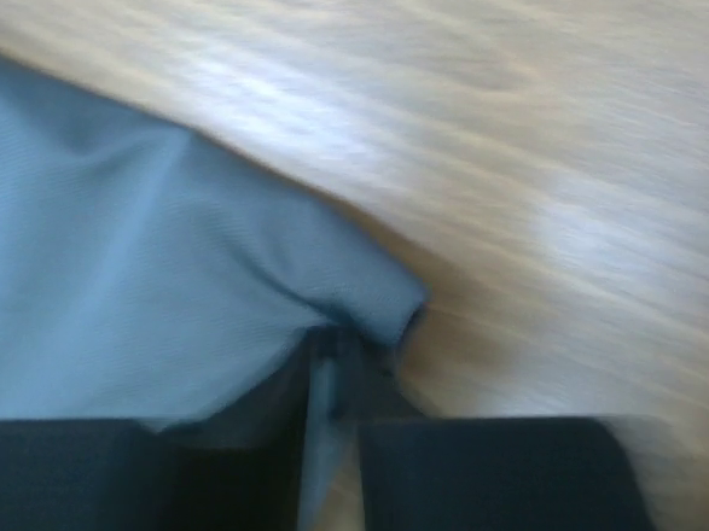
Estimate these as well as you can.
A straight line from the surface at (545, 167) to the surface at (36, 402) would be 21.6 centimetres long.
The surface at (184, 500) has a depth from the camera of 3.4 centimetres.
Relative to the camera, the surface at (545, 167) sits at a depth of 14.0 centimetres.
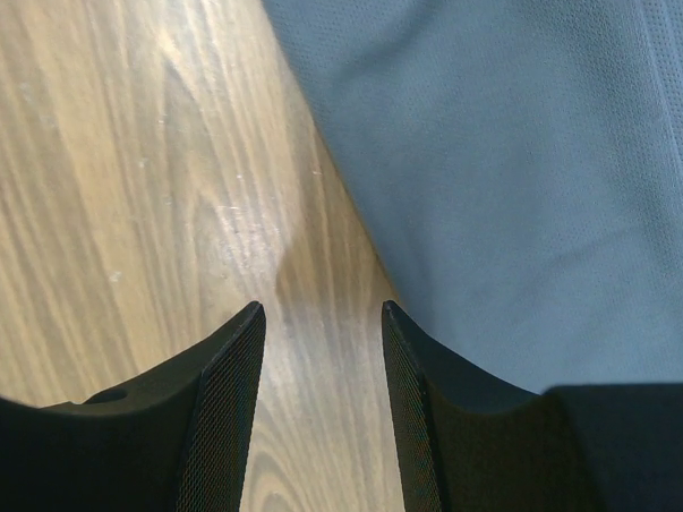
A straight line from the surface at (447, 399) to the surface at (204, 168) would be 11.9 centimetres long.
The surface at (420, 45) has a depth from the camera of 13.8 centimetres.
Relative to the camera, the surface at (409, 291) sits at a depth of 16.2 centimetres.
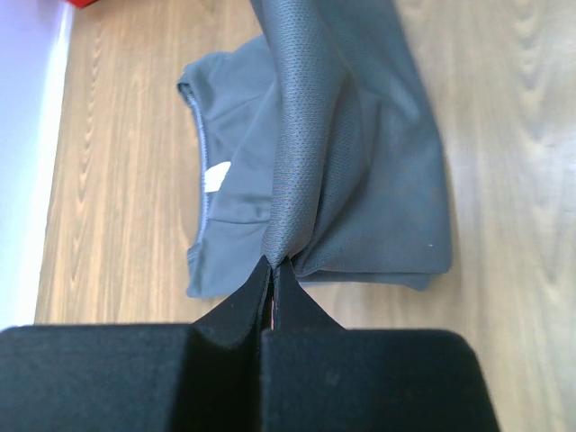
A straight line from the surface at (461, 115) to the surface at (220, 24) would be 25.6 centimetres long.
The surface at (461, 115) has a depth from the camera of 24.8 centimetres.
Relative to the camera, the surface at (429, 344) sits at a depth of 3.2 centimetres.
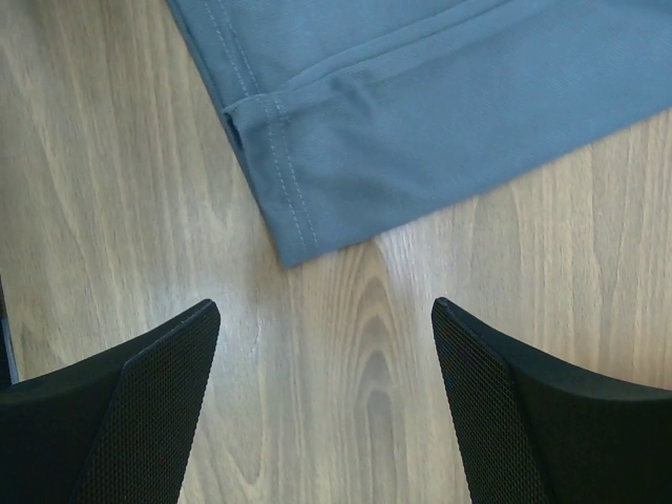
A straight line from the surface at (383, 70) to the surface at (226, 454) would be 22.4 centimetres long.
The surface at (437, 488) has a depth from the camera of 24.7 centimetres.
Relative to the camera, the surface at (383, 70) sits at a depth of 20.4 centimetres.
